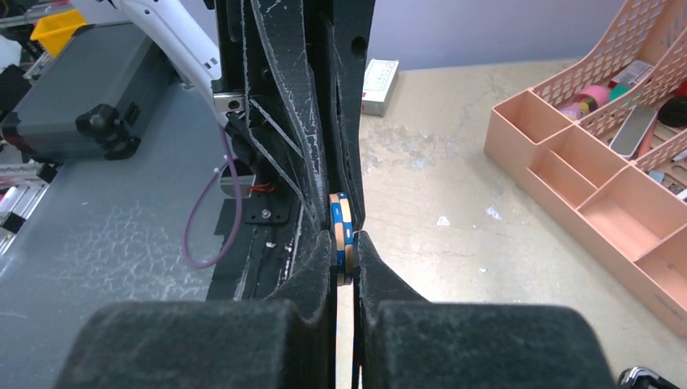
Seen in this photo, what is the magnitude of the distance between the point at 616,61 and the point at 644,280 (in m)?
0.362

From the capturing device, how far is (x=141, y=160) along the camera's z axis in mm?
659

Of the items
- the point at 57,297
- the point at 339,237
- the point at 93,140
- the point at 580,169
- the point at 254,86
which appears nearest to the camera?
the point at 339,237

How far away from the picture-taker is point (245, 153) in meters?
0.488

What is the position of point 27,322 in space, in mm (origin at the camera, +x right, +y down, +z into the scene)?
(-474, 179, 511)

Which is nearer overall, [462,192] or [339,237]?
[339,237]

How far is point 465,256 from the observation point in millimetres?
461

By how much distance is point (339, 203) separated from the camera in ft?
0.480

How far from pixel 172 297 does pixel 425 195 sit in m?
0.392

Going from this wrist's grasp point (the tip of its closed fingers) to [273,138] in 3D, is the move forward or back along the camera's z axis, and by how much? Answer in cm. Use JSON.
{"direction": "forward", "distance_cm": 3.3}

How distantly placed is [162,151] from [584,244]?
70.4 cm

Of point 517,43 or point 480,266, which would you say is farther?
point 517,43

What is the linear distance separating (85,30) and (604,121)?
1029 millimetres

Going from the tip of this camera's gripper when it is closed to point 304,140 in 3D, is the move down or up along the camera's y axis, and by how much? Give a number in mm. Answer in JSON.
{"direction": "up", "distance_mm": 40}

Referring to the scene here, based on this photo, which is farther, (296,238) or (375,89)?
(375,89)

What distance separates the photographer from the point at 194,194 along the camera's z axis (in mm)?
590

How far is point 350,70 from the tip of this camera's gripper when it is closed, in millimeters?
72

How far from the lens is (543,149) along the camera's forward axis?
44.6cm

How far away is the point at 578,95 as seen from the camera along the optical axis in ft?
1.733

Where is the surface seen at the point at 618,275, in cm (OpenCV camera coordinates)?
(31.4, 8.9, 40.7)

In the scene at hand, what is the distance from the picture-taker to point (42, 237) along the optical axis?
0.596 metres

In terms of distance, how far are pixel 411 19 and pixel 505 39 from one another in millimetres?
179

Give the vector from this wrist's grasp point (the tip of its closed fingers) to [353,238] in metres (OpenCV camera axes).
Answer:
(0.003, -0.001, -0.021)

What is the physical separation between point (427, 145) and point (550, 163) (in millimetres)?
183

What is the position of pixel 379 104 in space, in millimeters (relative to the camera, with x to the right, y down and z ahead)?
(51, -165, 606)

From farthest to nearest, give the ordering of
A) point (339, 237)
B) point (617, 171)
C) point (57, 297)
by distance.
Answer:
point (57, 297), point (617, 171), point (339, 237)

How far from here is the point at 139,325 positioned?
0.033 m
